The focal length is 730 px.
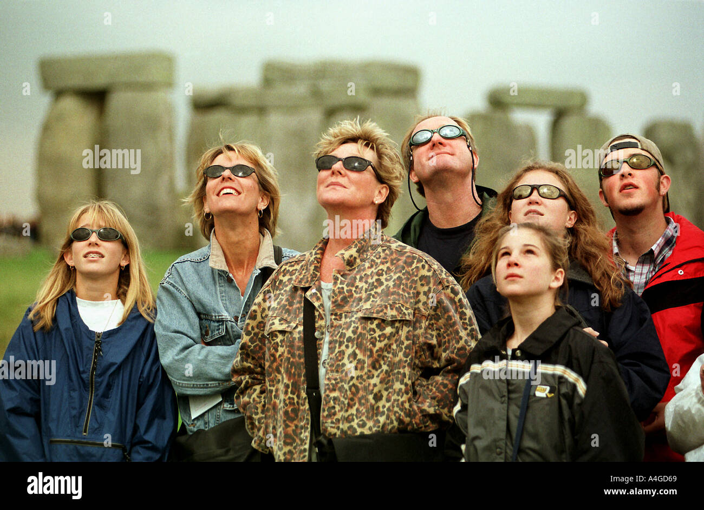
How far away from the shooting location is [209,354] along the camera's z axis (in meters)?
3.08

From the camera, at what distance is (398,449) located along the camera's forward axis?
270 cm

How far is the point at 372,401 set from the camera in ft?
8.98

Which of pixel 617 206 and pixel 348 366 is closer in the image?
pixel 348 366

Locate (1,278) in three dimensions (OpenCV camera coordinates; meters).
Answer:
(-4.11, 0.28, 8.58)

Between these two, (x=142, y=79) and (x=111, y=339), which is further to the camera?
(x=142, y=79)

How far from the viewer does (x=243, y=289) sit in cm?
333

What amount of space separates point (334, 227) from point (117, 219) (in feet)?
3.47

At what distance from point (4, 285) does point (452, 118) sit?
671cm

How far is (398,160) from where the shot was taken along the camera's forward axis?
10.3 feet

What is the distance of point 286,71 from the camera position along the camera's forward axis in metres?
10.2

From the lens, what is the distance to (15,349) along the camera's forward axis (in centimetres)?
314

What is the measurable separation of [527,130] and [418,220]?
23.1 ft

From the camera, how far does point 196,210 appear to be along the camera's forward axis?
3.48 meters

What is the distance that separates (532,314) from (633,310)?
18.6 inches

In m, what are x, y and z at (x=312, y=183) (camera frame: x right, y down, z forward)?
(-0.53, -0.97, 9.81)

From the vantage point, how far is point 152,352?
318 centimetres

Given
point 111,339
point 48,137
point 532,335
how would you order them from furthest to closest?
point 48,137 > point 111,339 > point 532,335

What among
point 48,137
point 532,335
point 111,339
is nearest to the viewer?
point 532,335

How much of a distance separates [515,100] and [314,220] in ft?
11.1

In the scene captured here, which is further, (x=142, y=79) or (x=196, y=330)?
(x=142, y=79)

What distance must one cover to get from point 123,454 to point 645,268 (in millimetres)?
2437

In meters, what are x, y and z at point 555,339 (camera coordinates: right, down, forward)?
(0.72, 0.30, 2.58)
